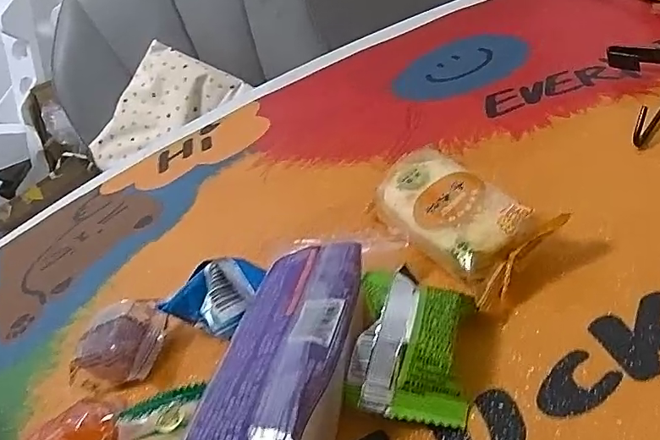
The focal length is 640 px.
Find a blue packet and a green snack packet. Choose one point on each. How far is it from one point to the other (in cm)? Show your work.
Blue packet: pixel (217, 294), depth ~ 26.5 cm
Green snack packet: pixel (401, 375), depth ~ 20.4 cm
Offset in the image plane ~ 7.8 cm
Depth offset = 26.5 - 20.4 = 6.1 cm
Distance = sqrt(offset in the image plane**2 + depth offset**2) = sqrt(7.8**2 + 6.1**2) = 9.9 cm
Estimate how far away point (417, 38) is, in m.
0.46
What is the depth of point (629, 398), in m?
0.19
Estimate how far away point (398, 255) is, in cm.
27.7
